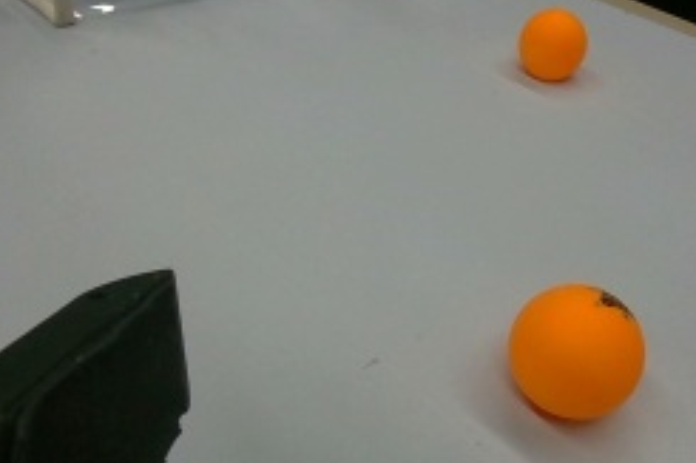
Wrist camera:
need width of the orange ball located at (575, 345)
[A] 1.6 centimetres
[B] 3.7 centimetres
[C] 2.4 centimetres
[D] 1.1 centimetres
[B] 3.7 centimetres
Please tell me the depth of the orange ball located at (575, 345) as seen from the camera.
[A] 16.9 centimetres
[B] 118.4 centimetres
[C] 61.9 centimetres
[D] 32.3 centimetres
[A] 16.9 centimetres
